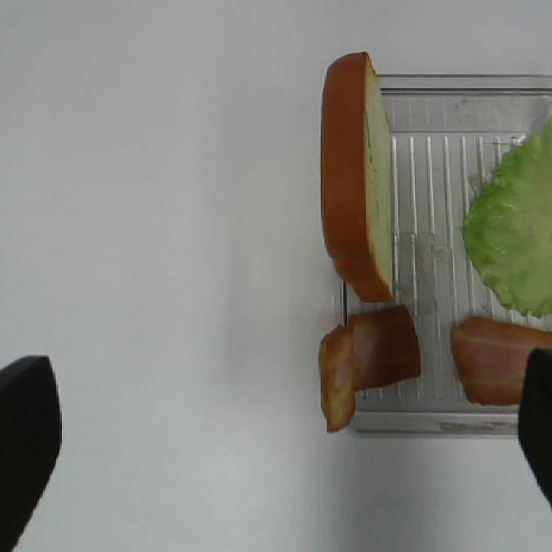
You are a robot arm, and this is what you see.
(1) Calculate the gripper-frame translation, excluding approach, that aligns the gripper with the bread slice near <357, 153>. Report lengths in centimeters.
Solution: 2.9 centimetres to the right and 2.1 centimetres up should do it.
(2) Say whether the green lettuce leaf near <545, 221> is less than 50 centimetres from the pincer tips. (Y/N)
Solution: Y
(3) After a 27 centimetres push forward along its pointing axis, is the end effector still shy of the bread slice near <357, 153>? (Y/N)
Solution: N
